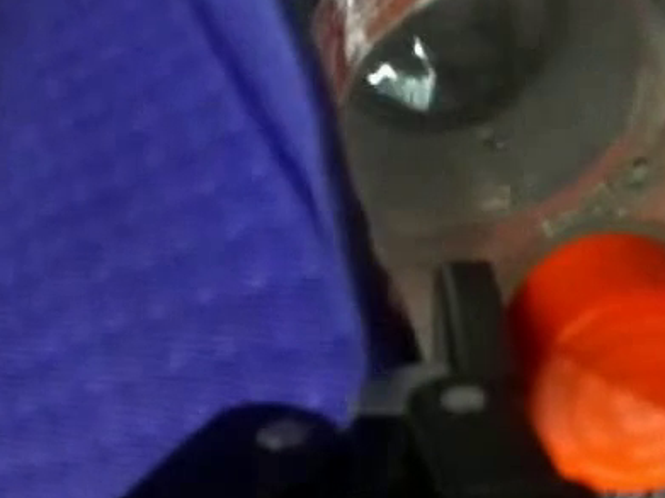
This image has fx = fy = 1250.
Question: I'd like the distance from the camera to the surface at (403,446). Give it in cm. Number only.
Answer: 12.3

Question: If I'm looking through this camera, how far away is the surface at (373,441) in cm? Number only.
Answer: 12.7

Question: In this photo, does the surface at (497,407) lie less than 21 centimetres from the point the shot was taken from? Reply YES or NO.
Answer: YES

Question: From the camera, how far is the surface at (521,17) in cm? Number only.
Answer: 19.7

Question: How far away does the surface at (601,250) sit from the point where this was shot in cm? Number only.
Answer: 15.7

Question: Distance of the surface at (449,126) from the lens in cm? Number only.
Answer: 19.9

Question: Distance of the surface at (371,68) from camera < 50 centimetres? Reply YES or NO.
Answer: YES

